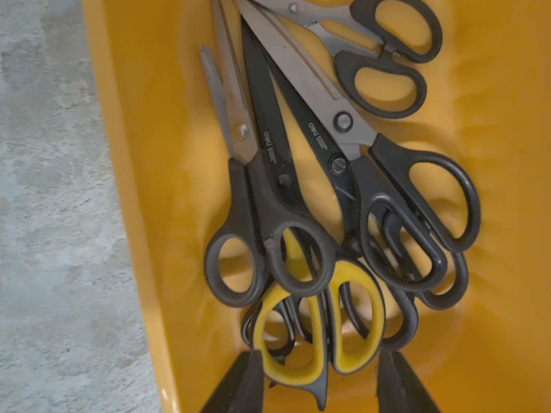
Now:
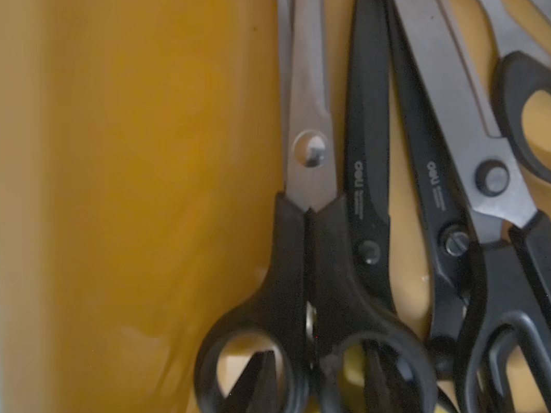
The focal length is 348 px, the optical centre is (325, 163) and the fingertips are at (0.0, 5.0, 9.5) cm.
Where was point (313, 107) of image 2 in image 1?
[238, 109]
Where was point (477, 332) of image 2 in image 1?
[360, 213]
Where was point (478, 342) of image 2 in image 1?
[361, 219]
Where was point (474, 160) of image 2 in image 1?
[330, 114]
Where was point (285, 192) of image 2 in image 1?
[233, 157]
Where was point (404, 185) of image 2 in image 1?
[303, 143]
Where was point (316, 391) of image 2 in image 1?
[268, 263]
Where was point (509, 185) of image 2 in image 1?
[353, 123]
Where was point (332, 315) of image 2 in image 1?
[266, 216]
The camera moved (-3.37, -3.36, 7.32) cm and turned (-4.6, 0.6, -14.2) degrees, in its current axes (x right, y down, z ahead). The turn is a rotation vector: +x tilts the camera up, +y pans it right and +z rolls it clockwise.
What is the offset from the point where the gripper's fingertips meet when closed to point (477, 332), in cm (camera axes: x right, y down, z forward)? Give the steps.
Same point in image 1: (360, 213)
Lens distortion: small
Without the rotation = (360, 213) rotated by (4.6, -0.6, 14.2) degrees = (346, 192)
Shift in y = 192 - 332 = -140 px
Pixels from centre = 192 - 163 = 29 px
Depth = (focal length · move down - pixels from centre · move ahead) / shift = (348 · (-3.36) - 29 · 7.32) / (-140) = (-1169.28 - 212.28) / (-140) = -1381.56 / (-140) = 9.9 cm
Right of the camera ≈ 4.3 cm
Down from the camera ≈ 4.5 cm
From the fingertips = (right, down, depth) - fingertips = (4.3, 4.5, 9.9) - (0.0, 5.0, 9.5) = (4.3, -0.5, 0.4) cm
Is that point where the fingertips would close? maybe
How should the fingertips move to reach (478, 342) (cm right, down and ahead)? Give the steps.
Same point in image 1: (361, 219)
Lens distortion: small
Without the rotation = (361, 219) rotated by (4.6, -0.6, 14.2) degrees = (346, 197)
Shift in y = 197 - 342 = -145 px
Pixels from centre = 197 - 163 = 34 px
Depth = (focal length · move down - pixels from centre · move ahead) / shift = (348 · (-3.36) - 34 · 7.32) / (-145) = (-1169.28 - 248.88) / (-145) = -1418.16 / (-145) = 9.8 cm
Right of the camera ≈ 4.3 cm
Down from the camera ≈ 4.7 cm
From the fingertips = (right, down, depth) - fingertips = (4.3, 4.7, 9.8) - (0.0, 5.0, 9.5) = (4.3, -0.3, 0.3) cm
Is that point where the fingertips would close? maybe
